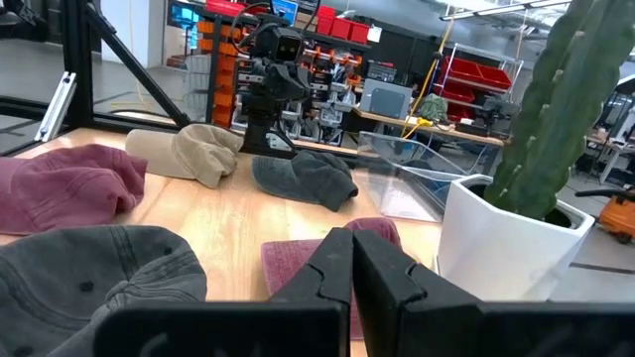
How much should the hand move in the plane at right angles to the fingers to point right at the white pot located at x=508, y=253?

17.1cm right and 11.6cm down

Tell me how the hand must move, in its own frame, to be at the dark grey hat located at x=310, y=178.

2.8cm left, 13.4cm down and 42.7cm forward

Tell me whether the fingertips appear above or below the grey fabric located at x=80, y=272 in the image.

Above

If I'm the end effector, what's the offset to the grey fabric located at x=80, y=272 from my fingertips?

21.0cm left, 10.8cm down and 12.7cm forward

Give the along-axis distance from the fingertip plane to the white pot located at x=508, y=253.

About 17.0cm

